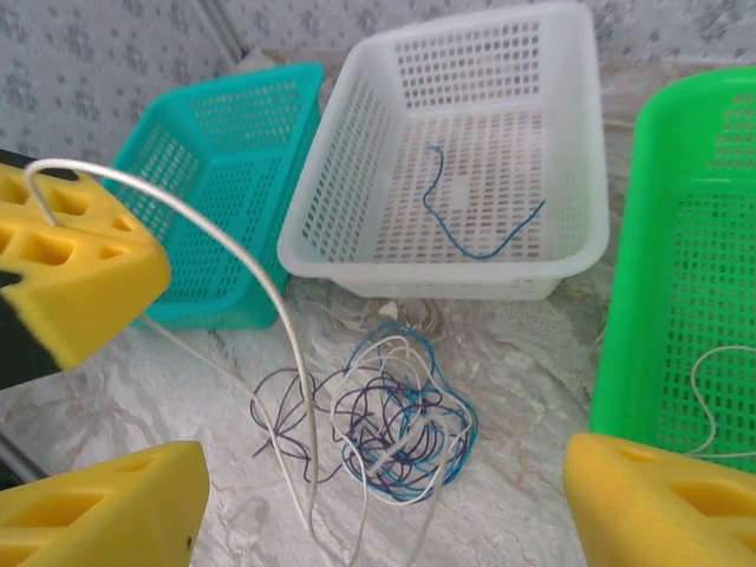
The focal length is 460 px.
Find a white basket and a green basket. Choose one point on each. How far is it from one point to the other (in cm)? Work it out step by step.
White basket: pixel (494, 88), depth ~ 55.2 cm
Green basket: pixel (683, 298), depth ~ 37.7 cm
Offset in the image plane ~ 27.2 cm
Depth offset = 55.2 - 37.7 = 17.5 cm
Total distance = sqrt(offset in the image plane**2 + depth offset**2) = sqrt(27.2**2 + 17.5**2) = 32.3 cm
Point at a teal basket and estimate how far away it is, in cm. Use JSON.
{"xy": [225, 142], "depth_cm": 65.8}
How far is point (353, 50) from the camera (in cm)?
54.3
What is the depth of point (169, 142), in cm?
63.2
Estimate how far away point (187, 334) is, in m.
0.520
